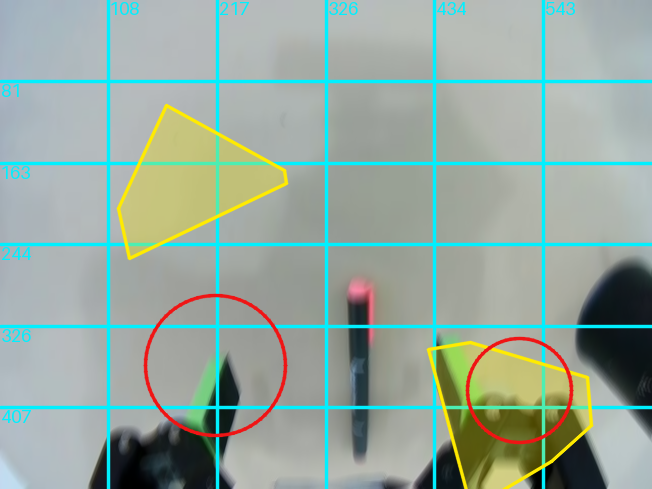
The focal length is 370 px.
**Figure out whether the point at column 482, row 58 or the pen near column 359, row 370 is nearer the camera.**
The point at column 482, row 58

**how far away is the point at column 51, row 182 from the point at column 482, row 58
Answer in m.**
~0.259 meters

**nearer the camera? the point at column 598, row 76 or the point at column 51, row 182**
The point at column 598, row 76

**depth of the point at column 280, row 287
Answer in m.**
~0.201 meters

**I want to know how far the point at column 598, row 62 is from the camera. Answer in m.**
~0.154 meters

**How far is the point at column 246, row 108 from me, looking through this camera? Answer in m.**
~0.171 meters

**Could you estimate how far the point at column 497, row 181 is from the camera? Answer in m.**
~0.180 meters

